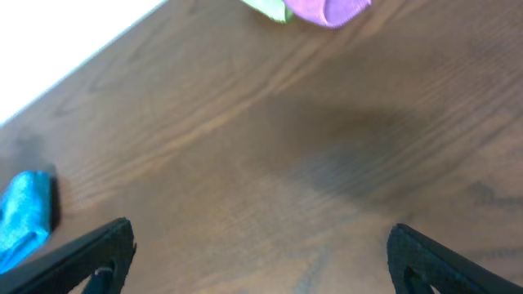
**Question:** The cloth seen at 26,199 sideways from the fingers: how far, in centimeters? No need to be exact.
**Answer:** Left 33 cm

**Question:** What's the forward offset of the cloth seen at 26,199 from the fingertips along the tool axis, in centimeters? No need to be exact.
**Answer:** 23 cm

